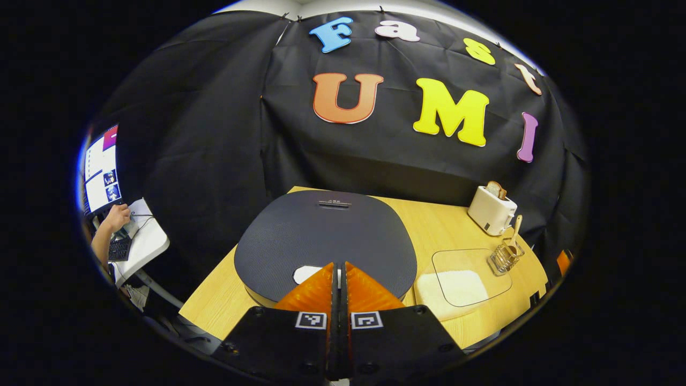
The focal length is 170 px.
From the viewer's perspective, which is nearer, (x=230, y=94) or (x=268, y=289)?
(x=268, y=289)

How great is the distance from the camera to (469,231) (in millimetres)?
489

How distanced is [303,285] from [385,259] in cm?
8.9

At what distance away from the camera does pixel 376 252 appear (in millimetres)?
165

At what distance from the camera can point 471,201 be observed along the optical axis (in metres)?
0.667

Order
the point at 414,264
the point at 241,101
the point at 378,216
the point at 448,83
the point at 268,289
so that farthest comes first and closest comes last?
the point at 241,101 > the point at 448,83 > the point at 378,216 > the point at 414,264 > the point at 268,289

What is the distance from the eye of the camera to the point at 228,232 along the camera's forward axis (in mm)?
710

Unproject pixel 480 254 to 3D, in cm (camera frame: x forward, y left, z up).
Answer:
(35.7, -42.5, -21.0)

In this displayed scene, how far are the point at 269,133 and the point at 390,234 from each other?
2.611ft

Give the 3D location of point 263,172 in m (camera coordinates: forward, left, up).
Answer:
(0.818, 0.412, 0.132)

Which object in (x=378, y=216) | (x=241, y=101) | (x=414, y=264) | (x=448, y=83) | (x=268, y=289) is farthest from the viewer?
(x=241, y=101)

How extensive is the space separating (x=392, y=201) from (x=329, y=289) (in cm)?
66.5

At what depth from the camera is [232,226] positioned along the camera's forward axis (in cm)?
72.8

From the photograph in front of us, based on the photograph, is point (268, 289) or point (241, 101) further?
point (241, 101)

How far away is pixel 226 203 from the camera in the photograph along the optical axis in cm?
67.9

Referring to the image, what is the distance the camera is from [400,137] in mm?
636

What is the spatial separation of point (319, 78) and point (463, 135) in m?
0.702

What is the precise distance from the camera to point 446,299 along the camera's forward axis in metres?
0.225

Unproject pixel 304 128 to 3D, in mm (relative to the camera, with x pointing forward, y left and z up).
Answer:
(696, 166, 333)

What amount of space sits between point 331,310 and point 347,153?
27.11 inches

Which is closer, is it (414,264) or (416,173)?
(414,264)

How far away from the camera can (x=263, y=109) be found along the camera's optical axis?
0.683 meters

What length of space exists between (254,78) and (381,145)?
743mm
